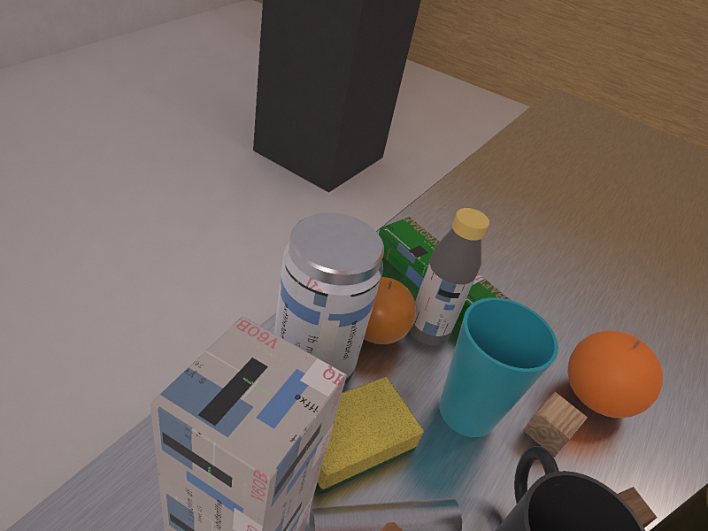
How far off is the bottle seen at (x=450, y=278) from whoever took this picture?
A. 0.507 m B. 1.049 m
Answer:
A
Depth check: is pixel (x=435, y=281) in front of the sponge seen at (x=367, y=433) from the camera's point of view?
A. Yes B. No
Answer:
B
What is the depth value of the cup seen at (x=487, y=379)?
A. 0.218 m B. 0.110 m C. 0.431 m
Answer:
C
distance from camera to the block seen at (x=554, y=423)?
A. 0.970 m B. 0.479 m
Answer:
B
Need depth of pixel (x=220, y=207) from the camera.
A. 1.914 m B. 1.334 m
Answer:
A
Does the camera see pixel (x=509, y=371) at a greater distance than pixel (x=165, y=312)?
A. No B. Yes
Answer:
A
